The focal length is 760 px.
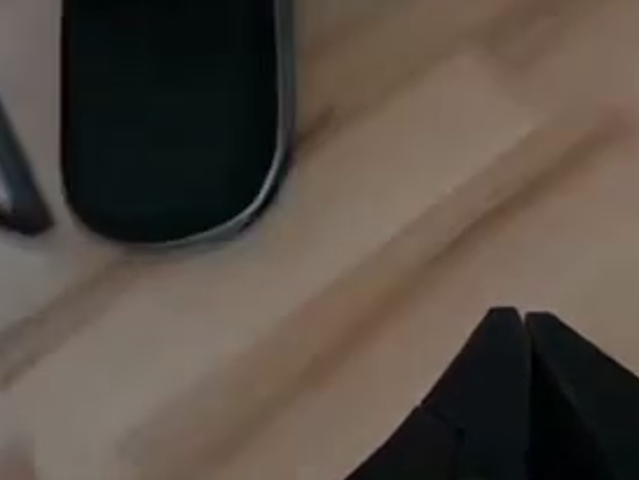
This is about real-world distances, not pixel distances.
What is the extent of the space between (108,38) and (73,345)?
4.63 inches

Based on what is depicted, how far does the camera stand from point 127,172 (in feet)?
0.95

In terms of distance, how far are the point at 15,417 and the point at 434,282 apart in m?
0.16

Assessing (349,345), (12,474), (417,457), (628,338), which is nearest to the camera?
(417,457)

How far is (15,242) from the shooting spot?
0.32 metres

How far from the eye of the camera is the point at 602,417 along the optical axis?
0.07 m

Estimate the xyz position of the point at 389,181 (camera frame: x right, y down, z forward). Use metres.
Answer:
(0.026, -0.021, 0.269)

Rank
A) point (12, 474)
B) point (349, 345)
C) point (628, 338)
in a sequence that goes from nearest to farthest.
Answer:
point (628, 338) → point (349, 345) → point (12, 474)

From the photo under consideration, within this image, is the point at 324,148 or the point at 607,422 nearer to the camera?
the point at 607,422

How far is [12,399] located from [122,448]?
49mm

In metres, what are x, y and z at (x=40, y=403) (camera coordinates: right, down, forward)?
(-0.097, 0.058, 0.291)

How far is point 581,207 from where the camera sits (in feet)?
0.80

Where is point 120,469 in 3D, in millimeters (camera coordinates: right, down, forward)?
(-65, 78, 273)

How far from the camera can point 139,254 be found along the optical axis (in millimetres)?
296

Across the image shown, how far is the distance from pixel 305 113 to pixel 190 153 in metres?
0.04

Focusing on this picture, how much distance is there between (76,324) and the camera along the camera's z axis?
0.972 feet

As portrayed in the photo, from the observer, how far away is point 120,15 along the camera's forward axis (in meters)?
0.31

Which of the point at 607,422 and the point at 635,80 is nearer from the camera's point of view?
the point at 607,422

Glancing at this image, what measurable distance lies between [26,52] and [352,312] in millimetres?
189

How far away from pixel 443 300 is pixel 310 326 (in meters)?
0.05

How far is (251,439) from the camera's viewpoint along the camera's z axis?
0.26 meters

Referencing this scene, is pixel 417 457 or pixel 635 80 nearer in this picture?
pixel 417 457

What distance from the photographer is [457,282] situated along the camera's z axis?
251mm
